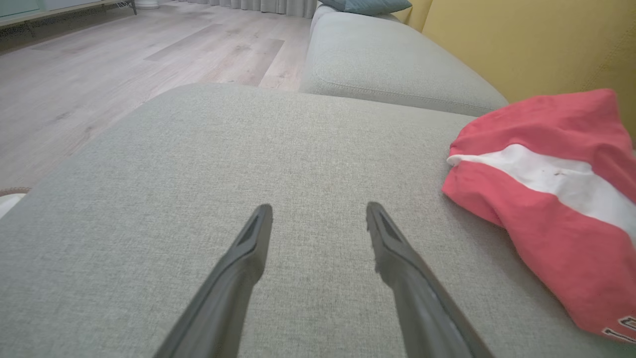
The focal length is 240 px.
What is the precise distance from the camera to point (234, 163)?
23.9 centimetres

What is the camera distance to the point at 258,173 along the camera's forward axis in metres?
0.232

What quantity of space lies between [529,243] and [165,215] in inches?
10.68

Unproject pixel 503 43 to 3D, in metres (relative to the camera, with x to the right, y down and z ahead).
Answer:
(0.579, -0.458, 0.729)

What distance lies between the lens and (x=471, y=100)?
1.922 ft

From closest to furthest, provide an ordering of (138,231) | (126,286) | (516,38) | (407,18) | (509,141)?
(126,286)
(138,231)
(509,141)
(516,38)
(407,18)

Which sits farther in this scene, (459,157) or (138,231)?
(459,157)

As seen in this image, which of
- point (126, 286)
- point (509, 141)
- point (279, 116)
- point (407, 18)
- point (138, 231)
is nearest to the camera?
point (126, 286)

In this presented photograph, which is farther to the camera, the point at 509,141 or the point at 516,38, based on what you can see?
the point at 516,38

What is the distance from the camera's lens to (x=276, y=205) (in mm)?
205

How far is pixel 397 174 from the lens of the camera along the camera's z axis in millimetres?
250

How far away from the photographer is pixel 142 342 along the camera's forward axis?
0.133 metres

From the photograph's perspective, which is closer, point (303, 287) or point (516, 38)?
point (303, 287)

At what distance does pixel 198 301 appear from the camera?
0.062 m

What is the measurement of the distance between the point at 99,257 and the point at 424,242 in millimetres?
239

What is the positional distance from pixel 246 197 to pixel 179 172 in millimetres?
74

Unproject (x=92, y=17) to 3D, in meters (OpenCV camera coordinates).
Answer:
(-1.972, -1.500, 1.975)

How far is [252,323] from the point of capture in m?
0.144

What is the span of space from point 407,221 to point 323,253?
0.265 ft

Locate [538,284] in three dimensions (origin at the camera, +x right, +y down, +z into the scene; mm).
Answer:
(170, 73, 180)

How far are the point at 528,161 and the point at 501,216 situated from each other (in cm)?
5.1

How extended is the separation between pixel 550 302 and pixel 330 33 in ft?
3.192

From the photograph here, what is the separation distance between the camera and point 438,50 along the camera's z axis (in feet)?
2.873
